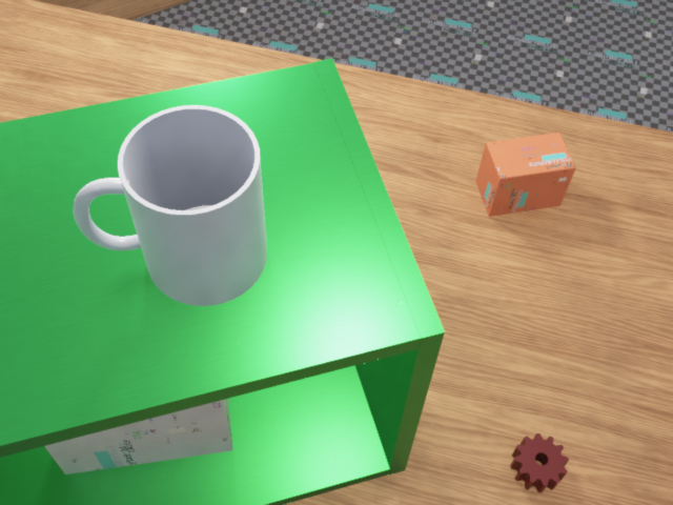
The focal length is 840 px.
What depth would a depth sensor at the camera report for the box @ column 524, row 174?
[a] 37 inches
[b] 25 inches
-> [a]
Which is at a greater distance from the camera, the mug @ column 189, row 178 or the gear @ column 537, row 471?
[a] the gear
[b] the mug
-> [a]
Would the surface at column 158, row 470 be more than 23 inches from the camera in this shot?
[a] Yes
[b] No
-> [a]
What distance separates the surface at column 317, row 43 from the camera?
[a] 40 inches
[b] 82 inches
-> [b]
what's the real distance the gear @ column 537, row 471 to the mug @ column 189, row 178
[a] 37 inches
[b] 17 inches
-> [b]
